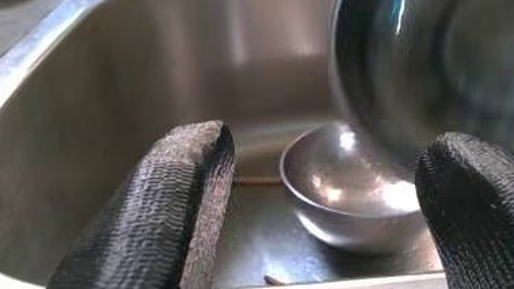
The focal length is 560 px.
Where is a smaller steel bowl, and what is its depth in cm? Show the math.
Pixel: (351, 194)
Endpoints: (287, 149), (411, 241)
Size in the image = √((411 - 287)² + (241 - 149)²) = 154 px
Physical size ≈ 12.9 cm
Depth = focal length × physical size / size in the image = 560 × 12.9 / 154 = 46.9 cm
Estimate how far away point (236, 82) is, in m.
0.57
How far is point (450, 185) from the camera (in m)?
0.09
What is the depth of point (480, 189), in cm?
7.4
